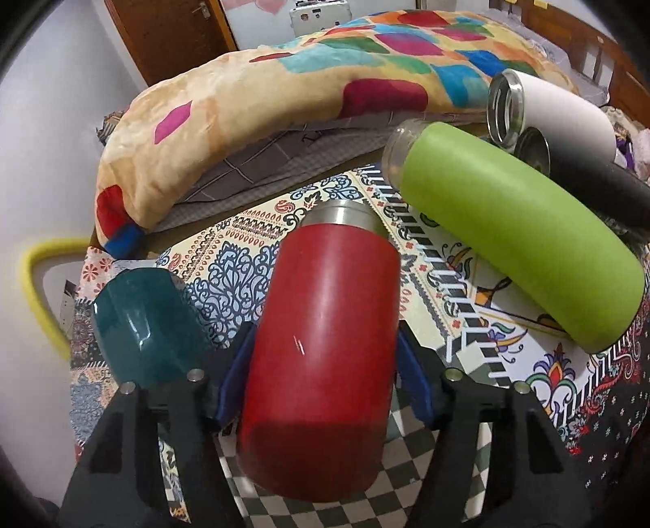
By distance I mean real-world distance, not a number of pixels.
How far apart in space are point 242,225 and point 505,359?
8.19 inches

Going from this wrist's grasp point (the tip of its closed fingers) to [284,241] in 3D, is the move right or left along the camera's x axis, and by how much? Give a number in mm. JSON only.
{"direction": "left", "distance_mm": 18}

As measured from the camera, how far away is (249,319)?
5.99 inches

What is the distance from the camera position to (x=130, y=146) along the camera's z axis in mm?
361

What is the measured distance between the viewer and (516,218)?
3.63 inches

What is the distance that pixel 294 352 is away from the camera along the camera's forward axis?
0.079 m

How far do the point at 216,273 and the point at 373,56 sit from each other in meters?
0.475

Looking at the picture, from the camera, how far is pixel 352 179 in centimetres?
19.3

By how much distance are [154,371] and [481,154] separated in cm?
19.3

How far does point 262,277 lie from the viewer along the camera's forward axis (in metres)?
0.166

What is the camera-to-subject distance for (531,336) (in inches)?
4.21

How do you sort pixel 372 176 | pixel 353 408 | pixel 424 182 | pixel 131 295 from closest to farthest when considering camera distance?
1. pixel 353 408
2. pixel 131 295
3. pixel 424 182
4. pixel 372 176

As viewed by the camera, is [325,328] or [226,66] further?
[226,66]

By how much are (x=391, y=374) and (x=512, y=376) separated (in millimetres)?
83

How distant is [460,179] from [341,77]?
0.313 m

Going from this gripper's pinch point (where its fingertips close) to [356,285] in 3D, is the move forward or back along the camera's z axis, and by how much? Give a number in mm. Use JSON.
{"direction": "back", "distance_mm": 40}

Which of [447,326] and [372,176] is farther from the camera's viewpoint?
[372,176]

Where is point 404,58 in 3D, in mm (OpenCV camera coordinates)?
(165, -425, 375)

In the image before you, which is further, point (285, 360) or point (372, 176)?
point (372, 176)

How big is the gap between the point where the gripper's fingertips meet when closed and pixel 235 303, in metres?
0.068

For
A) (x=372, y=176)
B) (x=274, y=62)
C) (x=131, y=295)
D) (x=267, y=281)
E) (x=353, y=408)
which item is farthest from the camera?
(x=274, y=62)

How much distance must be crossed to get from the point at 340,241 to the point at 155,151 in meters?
0.419

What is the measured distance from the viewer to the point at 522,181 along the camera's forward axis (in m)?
0.091

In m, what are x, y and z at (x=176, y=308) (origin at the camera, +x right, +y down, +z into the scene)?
(-0.080, 0.025, 0.114)

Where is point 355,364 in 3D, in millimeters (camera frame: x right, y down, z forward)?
(10, 35, 79)

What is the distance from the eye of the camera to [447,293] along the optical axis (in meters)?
0.134

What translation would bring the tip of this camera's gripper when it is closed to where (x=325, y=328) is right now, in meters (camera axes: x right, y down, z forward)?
(0.000, -0.012, -0.048)
